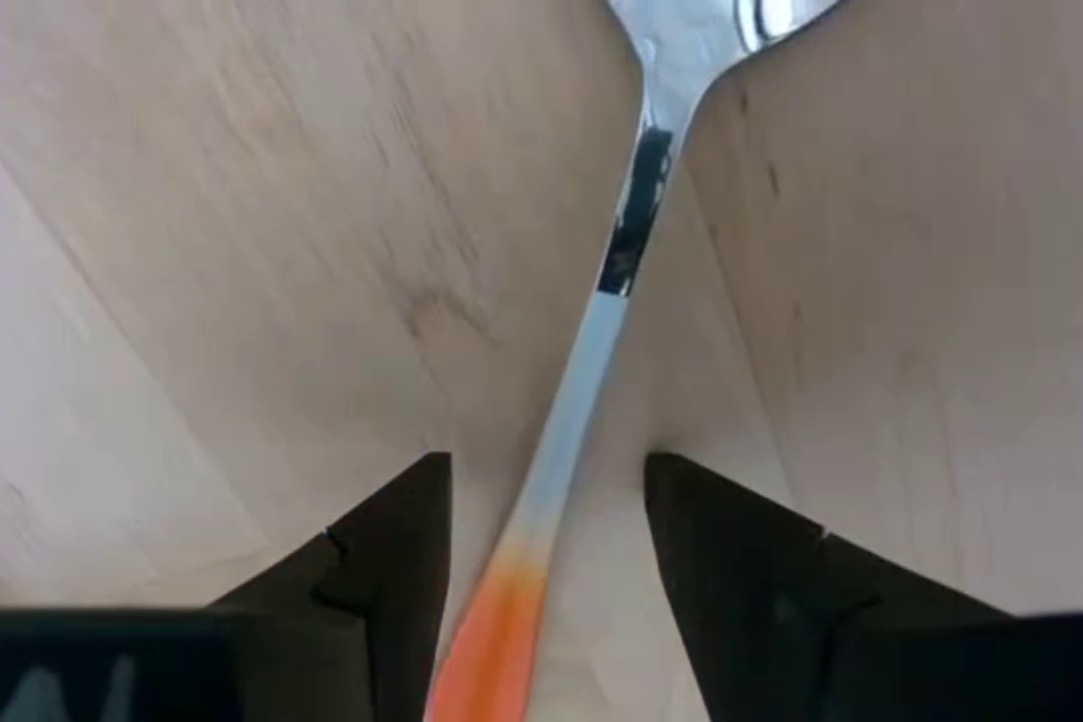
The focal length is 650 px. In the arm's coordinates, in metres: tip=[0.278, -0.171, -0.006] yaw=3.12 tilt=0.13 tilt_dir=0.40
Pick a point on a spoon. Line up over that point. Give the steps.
Spoon: pixel (694, 37)
Spot straight below the gripper: (548, 474)
Gap right in the image: about 0.016 m
Gap up in the image: about 0.066 m
Image right, in the arm's axes = (cos(yaw), sin(yaw)) = (cos(3.12), sin(3.12)) = (-1.000, 0.022)
Image up, in the arm's axes = (-sin(yaw), cos(yaw)) = (-0.022, -1.000)
Move = gap right * image right + gap up * image up = 0.016 * (-1.000, 0.022) + 0.066 * (-0.022, -1.000) = (-0.017, -0.066) m
New position = tip + move = (0.278, -0.171) + (-0.017, -0.066) = (0.261, -0.237) m
Distance to move = sqrt((-0.017)^2 + (-0.066)^2) = 0.068 m
Lined up already (within 0.02 m)? 0.068 >= 0.02, so no
